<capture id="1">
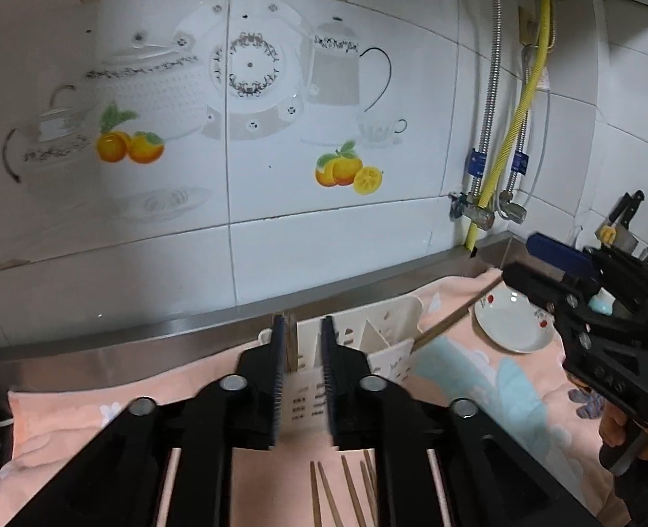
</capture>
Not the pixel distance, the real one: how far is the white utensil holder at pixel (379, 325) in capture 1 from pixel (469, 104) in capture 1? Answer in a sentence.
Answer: The Euclidean distance from the white utensil holder at pixel (379, 325) in capture 1 to pixel (469, 104) in capture 1 measures 366 millimeters.
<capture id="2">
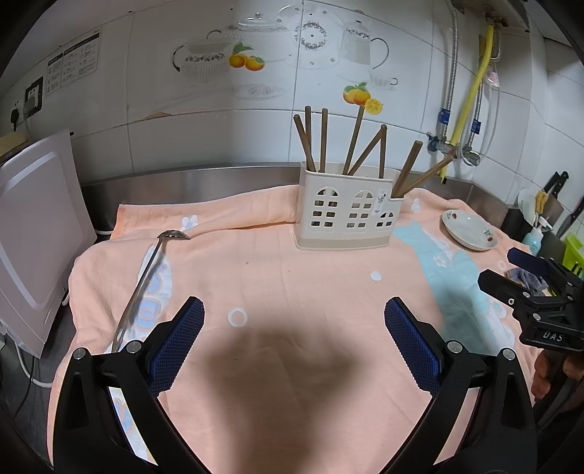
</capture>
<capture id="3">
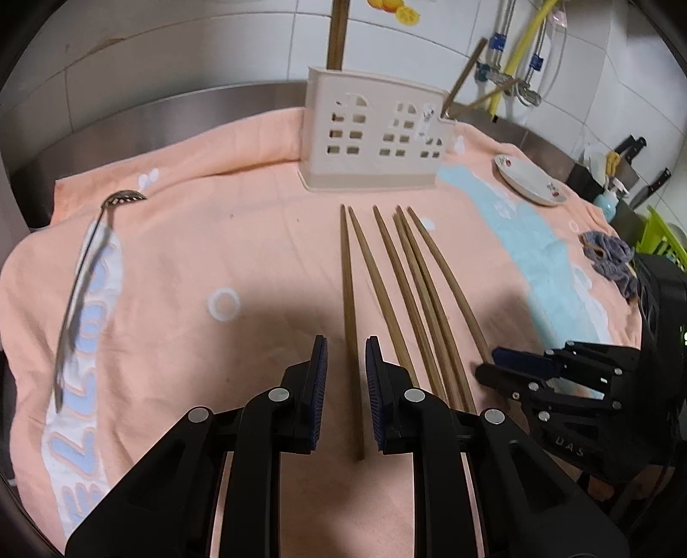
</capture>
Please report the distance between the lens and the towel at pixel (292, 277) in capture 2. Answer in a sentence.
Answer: Looking through the camera, the towel at pixel (292, 277) in capture 2 is about 336 millimeters away.
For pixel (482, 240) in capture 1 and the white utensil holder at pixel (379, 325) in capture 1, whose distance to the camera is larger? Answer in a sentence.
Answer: Between pixel (482, 240) in capture 1 and the white utensil holder at pixel (379, 325) in capture 1, the greater distance from the camera belongs to pixel (482, 240) in capture 1.
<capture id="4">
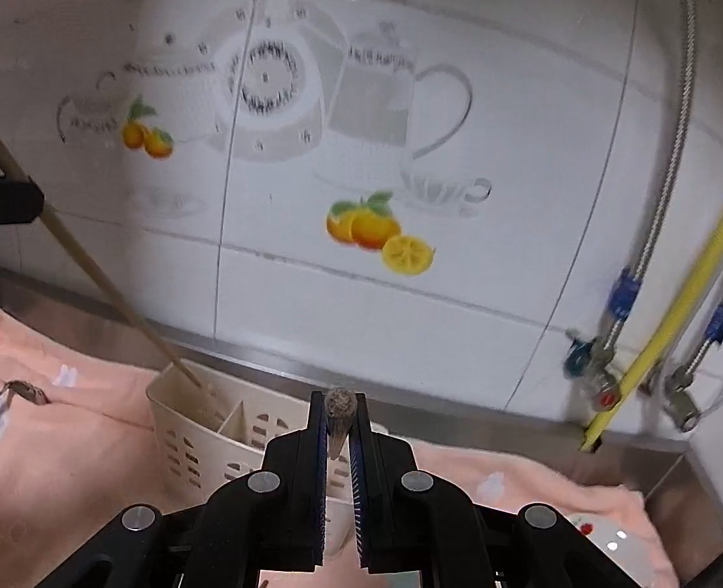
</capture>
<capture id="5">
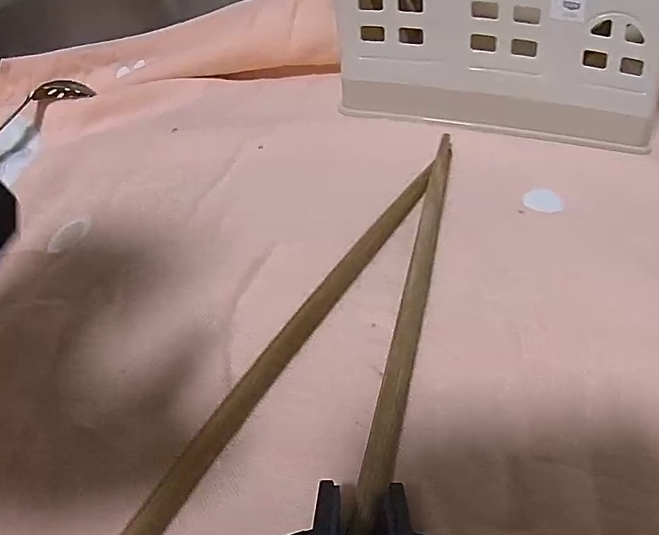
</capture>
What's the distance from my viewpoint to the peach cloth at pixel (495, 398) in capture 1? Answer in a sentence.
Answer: Looking through the camera, the peach cloth at pixel (495, 398) in capture 1 is about 378 millimeters away.
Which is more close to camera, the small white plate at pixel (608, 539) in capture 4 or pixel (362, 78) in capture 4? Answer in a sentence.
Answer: Comparing how far the small white plate at pixel (608, 539) in capture 4 and pixel (362, 78) in capture 4 are from the camera, the nearer is pixel (362, 78) in capture 4.
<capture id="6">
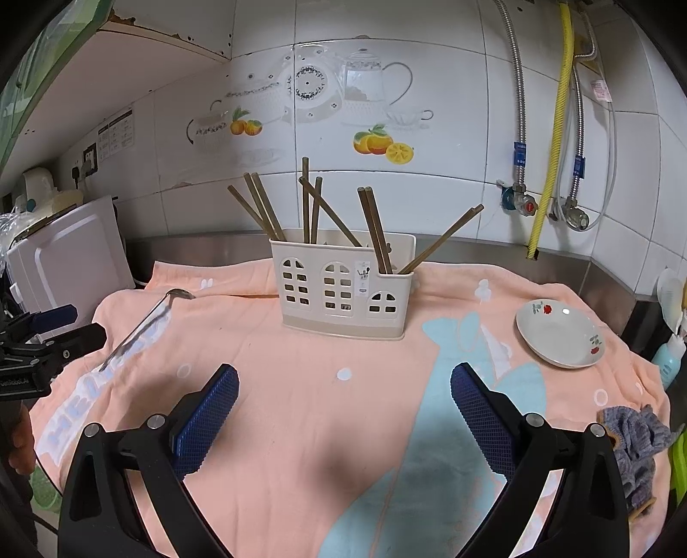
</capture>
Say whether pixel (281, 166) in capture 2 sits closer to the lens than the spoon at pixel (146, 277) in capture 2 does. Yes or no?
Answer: no
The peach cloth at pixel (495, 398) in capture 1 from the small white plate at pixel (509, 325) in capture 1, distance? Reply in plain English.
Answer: Straight-line distance, the peach cloth at pixel (495, 398) in capture 1 to the small white plate at pixel (509, 325) in capture 1: 187 millimeters.
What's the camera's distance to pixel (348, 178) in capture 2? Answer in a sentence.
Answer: Measured from the camera, pixel (348, 178) in capture 2 is 325 millimeters away.
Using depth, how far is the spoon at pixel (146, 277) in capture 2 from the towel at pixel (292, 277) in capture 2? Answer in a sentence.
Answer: Taking depth into account, the spoon at pixel (146, 277) in capture 2 and the towel at pixel (292, 277) in capture 2 are 228 millimeters apart.
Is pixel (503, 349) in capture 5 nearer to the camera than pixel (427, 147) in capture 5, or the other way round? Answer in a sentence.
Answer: Out of pixel (427, 147) in capture 5 and pixel (503, 349) in capture 5, closest to the camera is pixel (503, 349) in capture 5.
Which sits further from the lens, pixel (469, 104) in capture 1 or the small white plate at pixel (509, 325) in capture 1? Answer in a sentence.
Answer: For the small white plate at pixel (509, 325) in capture 1 versus pixel (469, 104) in capture 1, the deeper object is the small white plate at pixel (509, 325) in capture 1.
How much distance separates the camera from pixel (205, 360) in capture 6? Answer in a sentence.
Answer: The range from the camera to pixel (205, 360) in capture 6 is 338 millimeters.
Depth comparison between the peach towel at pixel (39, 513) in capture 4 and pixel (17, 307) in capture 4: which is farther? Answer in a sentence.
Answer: Of the two, the peach towel at pixel (39, 513) in capture 4 and pixel (17, 307) in capture 4, the farther is pixel (17, 307) in capture 4.
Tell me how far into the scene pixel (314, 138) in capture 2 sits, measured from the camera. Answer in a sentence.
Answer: In camera coordinates, pixel (314, 138) in capture 2 has a depth of 427 millimeters.
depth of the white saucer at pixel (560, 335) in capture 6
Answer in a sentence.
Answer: The camera's distance to the white saucer at pixel (560, 335) in capture 6 comes out to 343 millimeters.
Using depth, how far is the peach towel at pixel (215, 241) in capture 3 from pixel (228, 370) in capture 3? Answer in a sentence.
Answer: The real-world distance between the peach towel at pixel (215, 241) in capture 3 and pixel (228, 370) in capture 3 is approximately 123 millimeters.
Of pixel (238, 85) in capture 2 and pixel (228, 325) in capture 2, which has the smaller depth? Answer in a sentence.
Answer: Measured from the camera, the closer of pixel (238, 85) in capture 2 and pixel (228, 325) in capture 2 is pixel (228, 325) in capture 2.
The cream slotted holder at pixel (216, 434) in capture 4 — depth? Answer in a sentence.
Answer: Relative to the camera, the cream slotted holder at pixel (216, 434) in capture 4 sits at a depth of 270 millimeters.
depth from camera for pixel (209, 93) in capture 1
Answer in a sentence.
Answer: In camera coordinates, pixel (209, 93) in capture 1 has a depth of 227 millimeters.
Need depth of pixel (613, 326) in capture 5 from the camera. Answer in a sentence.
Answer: From the look of it, pixel (613, 326) in capture 5 is 162 millimeters from the camera.
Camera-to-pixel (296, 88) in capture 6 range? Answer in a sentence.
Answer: Along the camera's viewing axis, pixel (296, 88) in capture 6 is 344 millimeters out.
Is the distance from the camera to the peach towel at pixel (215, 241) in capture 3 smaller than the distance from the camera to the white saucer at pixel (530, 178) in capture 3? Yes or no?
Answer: yes
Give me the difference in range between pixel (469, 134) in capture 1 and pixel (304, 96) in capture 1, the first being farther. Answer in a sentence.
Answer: How much farther pixel (469, 134) in capture 1 is than pixel (304, 96) in capture 1 from the camera: 149 millimeters.
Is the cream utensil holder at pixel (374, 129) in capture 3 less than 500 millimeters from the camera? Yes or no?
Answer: yes
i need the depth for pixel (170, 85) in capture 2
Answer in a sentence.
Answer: From where the picture was taken, pixel (170, 85) in capture 2 is about 293 millimeters away.
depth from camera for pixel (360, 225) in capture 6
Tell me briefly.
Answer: Pixel (360, 225) in capture 6 sits 460 millimeters from the camera.
